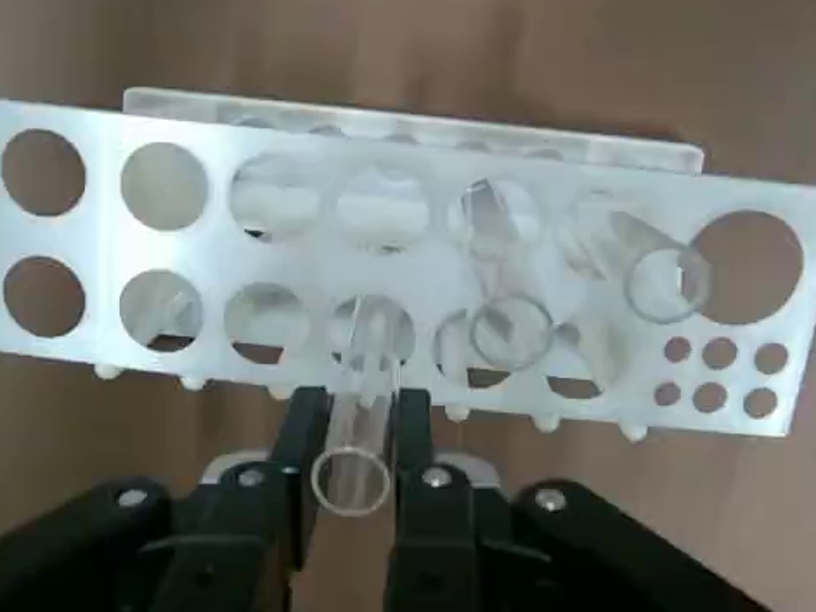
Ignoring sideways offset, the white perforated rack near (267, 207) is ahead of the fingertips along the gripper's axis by 2.8 centimetres.
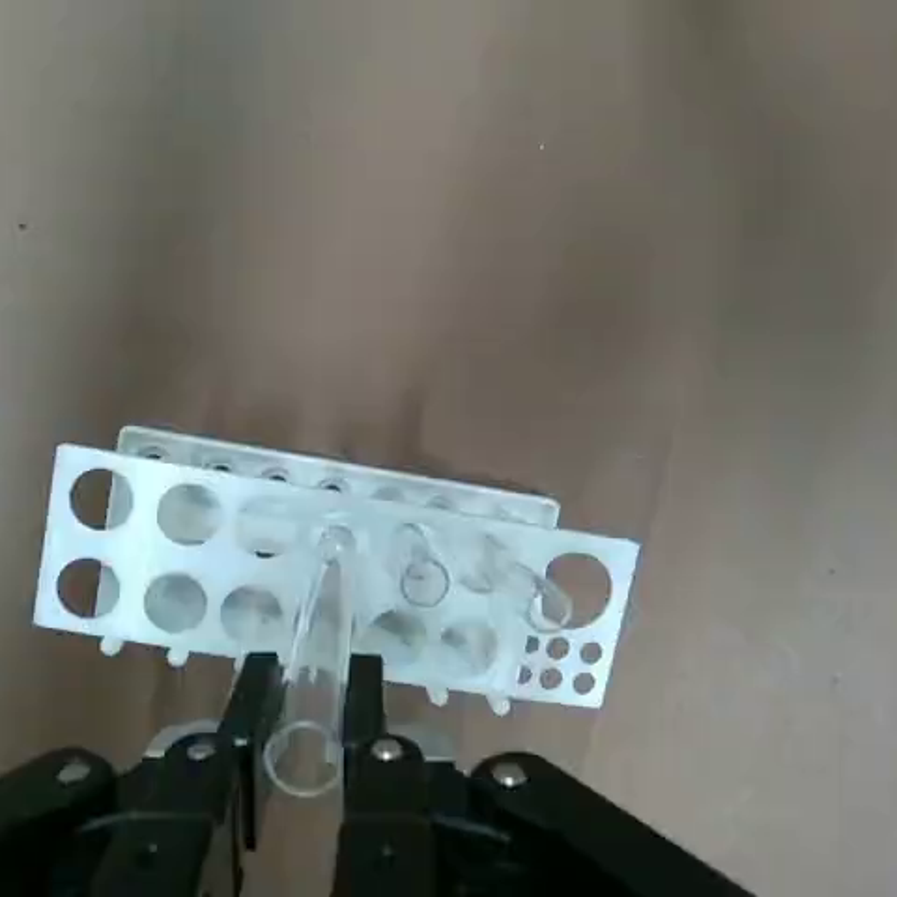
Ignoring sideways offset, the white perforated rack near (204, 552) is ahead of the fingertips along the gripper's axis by 10.9 centimetres.
